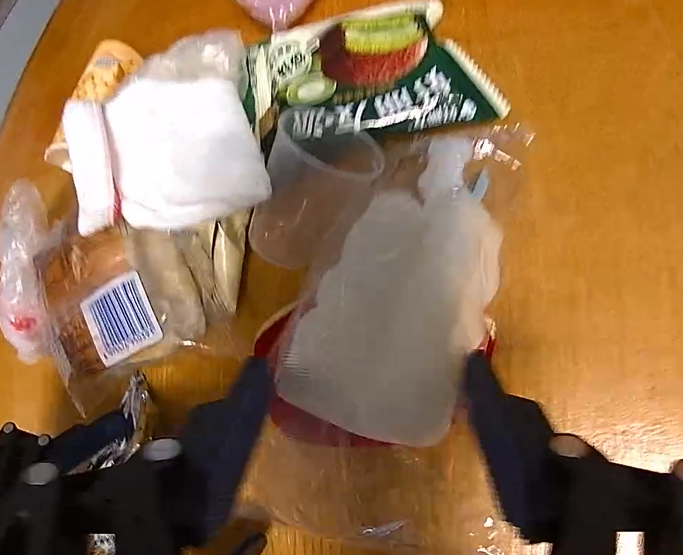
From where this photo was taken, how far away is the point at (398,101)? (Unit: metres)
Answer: Approx. 0.169 m
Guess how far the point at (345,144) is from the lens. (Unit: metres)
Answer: Approx. 0.171 m
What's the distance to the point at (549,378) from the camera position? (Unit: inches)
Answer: Approx. 6.0 in
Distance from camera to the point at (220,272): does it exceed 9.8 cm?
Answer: Yep
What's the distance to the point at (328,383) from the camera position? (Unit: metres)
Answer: Approx. 0.112 m
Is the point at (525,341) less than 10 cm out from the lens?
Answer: Nope
